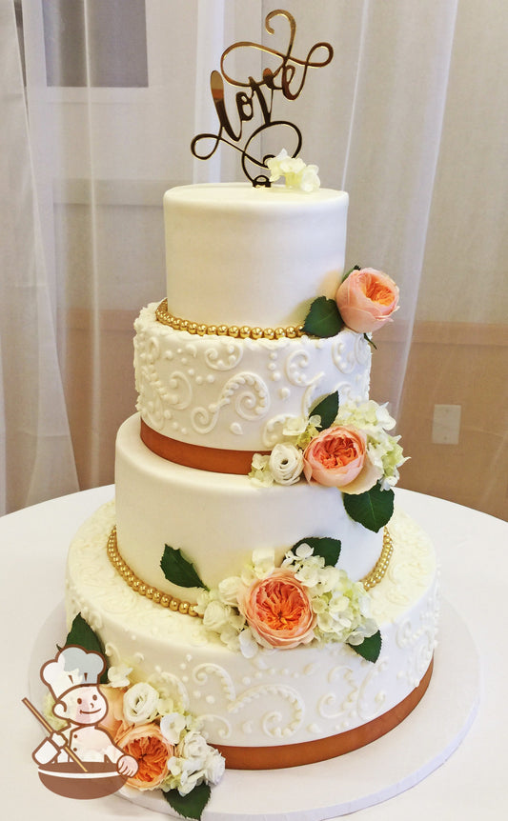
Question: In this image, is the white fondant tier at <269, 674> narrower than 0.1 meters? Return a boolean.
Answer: False

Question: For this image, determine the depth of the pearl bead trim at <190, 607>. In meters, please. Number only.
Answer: 1.06

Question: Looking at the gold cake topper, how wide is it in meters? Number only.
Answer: 0.10

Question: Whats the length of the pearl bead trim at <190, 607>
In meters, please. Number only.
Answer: 0.24

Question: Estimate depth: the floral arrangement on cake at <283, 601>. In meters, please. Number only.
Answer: 1.00

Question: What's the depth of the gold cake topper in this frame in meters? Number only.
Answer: 1.11

